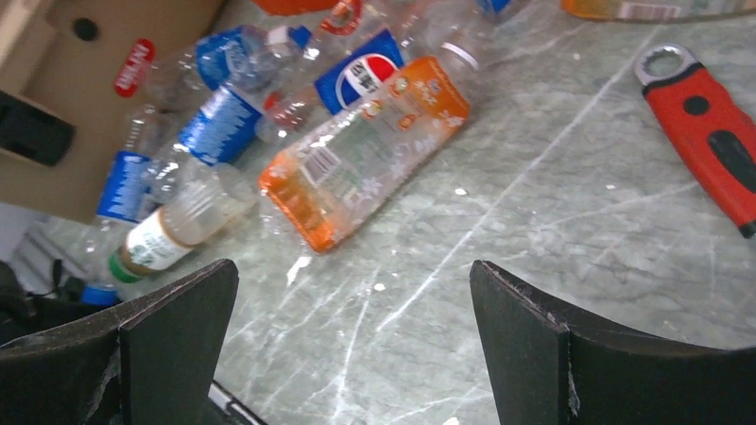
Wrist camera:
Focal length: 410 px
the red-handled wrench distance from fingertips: 226 millimeters
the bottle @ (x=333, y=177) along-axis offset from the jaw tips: 152 millimeters
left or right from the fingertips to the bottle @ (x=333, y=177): left
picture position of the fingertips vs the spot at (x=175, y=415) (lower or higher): higher
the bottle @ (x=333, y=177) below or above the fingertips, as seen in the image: above
